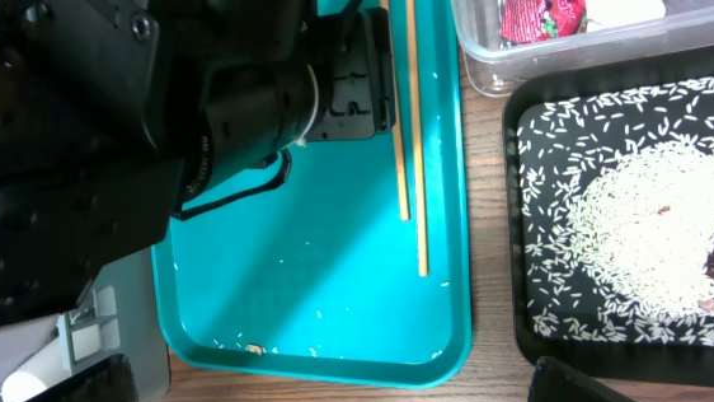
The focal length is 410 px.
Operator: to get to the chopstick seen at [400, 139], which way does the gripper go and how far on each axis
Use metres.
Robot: right 0.052, up 0.001 and forward 0.245
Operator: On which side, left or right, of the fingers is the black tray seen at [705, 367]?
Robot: right
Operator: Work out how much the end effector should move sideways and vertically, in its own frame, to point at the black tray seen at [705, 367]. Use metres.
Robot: right 0.234 and down 0.115
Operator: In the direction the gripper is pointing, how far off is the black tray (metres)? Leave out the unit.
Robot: 0.127
